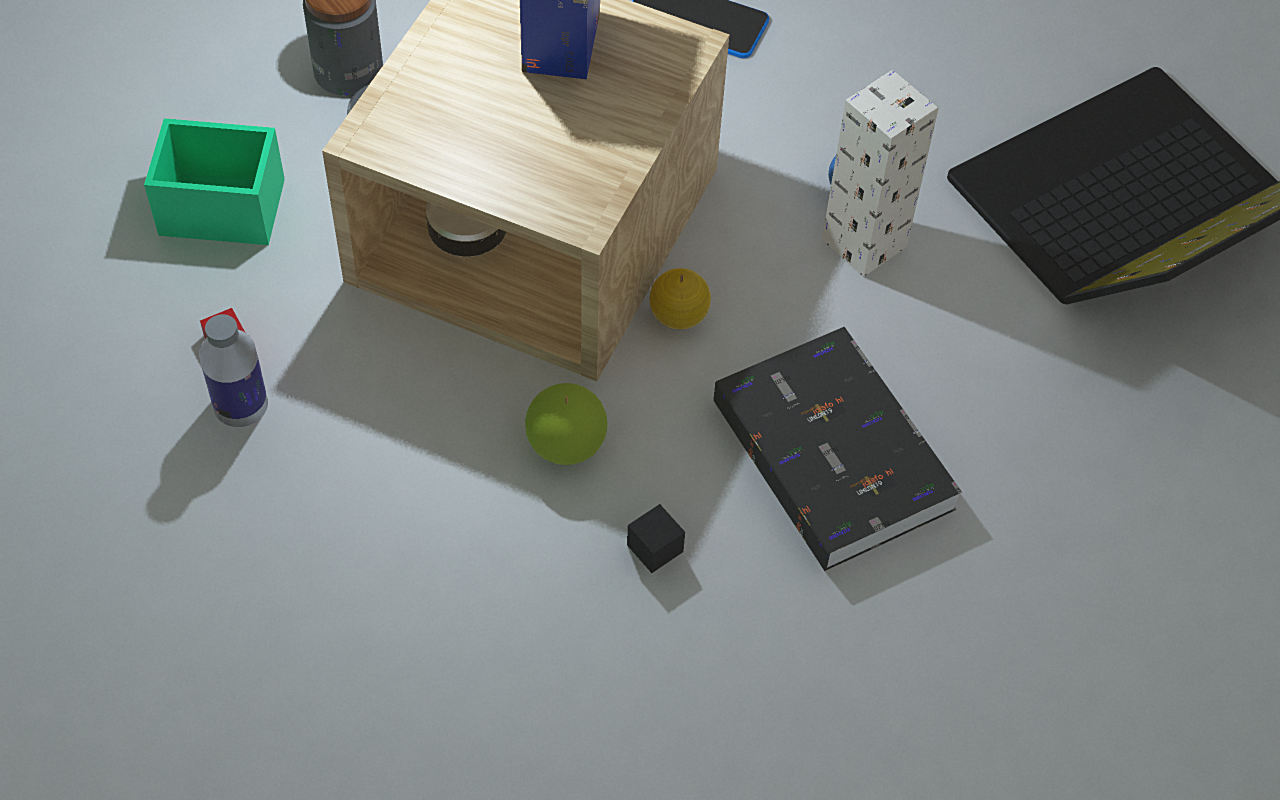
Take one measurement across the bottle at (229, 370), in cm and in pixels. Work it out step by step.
Physical size: about 5.3 cm
Opposite edges: (204, 377), (258, 363)
Apparent size = sqrt((258 - 204)^2 + (377 - 363)^2) = 56 px
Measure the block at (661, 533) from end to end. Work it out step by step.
Physical size: about 5.1 cm
Opposite edges: (634, 553), (677, 523)
Apparent size = sqrt((677 - 634)^2 + (553 - 523)^2) = 52 px
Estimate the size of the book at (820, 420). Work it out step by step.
Physical size: about 22.5 cm
Opposite edges: (778, 355), (896, 537)
Apparent size = sqrt((896 - 778)^2 + (537 - 355)^2) = 217 px
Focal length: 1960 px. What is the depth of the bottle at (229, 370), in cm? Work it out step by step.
Depth = focal length * physical size / apparent size = 1960 * 5.3 / 56 = 185.5 cm
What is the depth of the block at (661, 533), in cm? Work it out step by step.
Depth = focal length * physical size / apparent size = 1960 * 5.1 / 52 = 192.2 cm
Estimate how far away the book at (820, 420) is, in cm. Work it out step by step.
Depth = focal length * physical size / apparent size = 1960 * 22.5 / 217 = 203.2 cm
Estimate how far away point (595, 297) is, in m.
1.886
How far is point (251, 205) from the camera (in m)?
2.035
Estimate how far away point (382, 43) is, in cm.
225.6
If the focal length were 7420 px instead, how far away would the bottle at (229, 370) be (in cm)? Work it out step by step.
Depth = focal length * physical size / apparent size = 7420 * 5.3 / 56 = 702.2 cm
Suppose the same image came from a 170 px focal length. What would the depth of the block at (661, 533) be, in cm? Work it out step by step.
Depth = focal length * physical size / apparent size = 170 * 5.1 / 52 = 16.7 cm
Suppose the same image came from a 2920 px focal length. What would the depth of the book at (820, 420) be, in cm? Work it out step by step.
Depth = focal length * physical size / apparent size = 2920 * 22.5 / 217 = 302.8 cm
